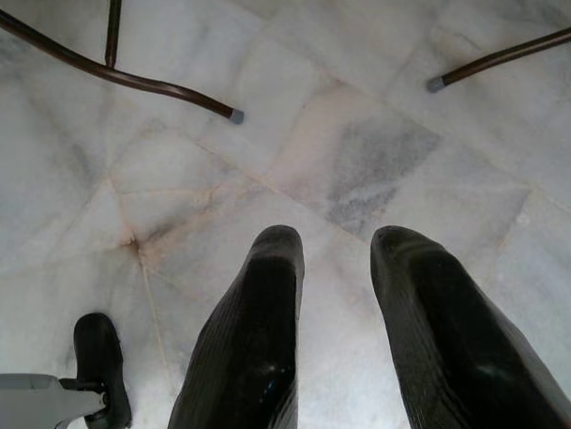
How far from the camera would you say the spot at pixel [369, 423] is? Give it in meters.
Estimated at 0.614 meters.

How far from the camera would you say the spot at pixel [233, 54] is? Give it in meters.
Estimated at 0.754 meters.

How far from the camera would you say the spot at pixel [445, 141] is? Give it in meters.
Estimated at 0.706 meters.

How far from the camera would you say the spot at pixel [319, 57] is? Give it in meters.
Estimated at 0.751 meters.

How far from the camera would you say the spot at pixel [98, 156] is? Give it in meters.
Estimated at 0.712 meters.

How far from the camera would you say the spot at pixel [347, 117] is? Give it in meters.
Estimated at 0.720 meters.

